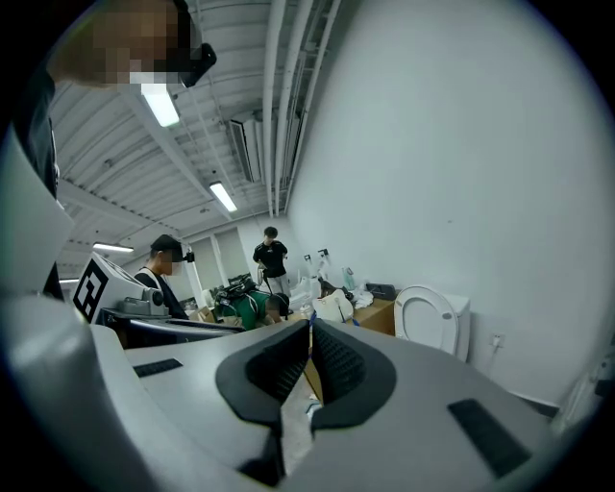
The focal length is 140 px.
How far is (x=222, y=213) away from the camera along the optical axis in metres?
3.493

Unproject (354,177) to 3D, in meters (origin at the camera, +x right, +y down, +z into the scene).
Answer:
(0.375, -0.601, 1.137)

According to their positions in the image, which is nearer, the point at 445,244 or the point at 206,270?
the point at 445,244

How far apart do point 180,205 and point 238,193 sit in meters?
1.341

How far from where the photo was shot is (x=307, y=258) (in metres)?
3.455

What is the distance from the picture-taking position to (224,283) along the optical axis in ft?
13.068

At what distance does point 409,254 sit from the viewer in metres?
0.832

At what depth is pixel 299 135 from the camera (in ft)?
5.409

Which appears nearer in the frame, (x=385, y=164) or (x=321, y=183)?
(x=385, y=164)

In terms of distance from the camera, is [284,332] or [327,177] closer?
[284,332]

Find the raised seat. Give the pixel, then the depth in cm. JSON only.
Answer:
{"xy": [430, 318], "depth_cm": 51.4}

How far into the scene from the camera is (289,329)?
0.097 meters

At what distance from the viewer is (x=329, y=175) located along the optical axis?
59.12 inches

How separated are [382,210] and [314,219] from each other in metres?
1.456

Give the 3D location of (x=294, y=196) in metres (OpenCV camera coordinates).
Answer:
(-0.337, -1.115, 3.038)

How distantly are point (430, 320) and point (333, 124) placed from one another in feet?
5.344

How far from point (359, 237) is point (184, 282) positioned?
5.095 metres

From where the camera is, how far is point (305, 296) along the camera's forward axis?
2676 mm
